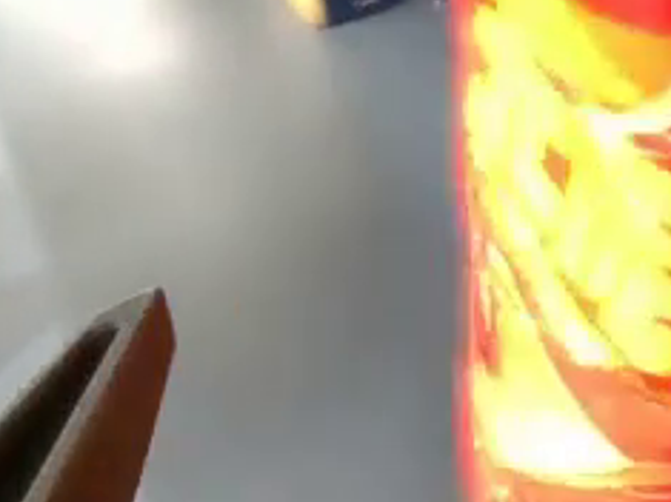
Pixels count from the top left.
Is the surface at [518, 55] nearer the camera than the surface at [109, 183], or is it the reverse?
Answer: the surface at [518, 55]
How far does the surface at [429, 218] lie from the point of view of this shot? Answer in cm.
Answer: 28.6 centimeters
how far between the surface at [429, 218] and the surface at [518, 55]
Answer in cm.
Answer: 20.7 centimeters
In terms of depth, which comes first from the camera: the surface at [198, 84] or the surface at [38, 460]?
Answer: the surface at [38, 460]
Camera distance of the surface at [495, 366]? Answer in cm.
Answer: 11.1 centimeters
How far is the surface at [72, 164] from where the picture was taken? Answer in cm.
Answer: 33.9 centimeters
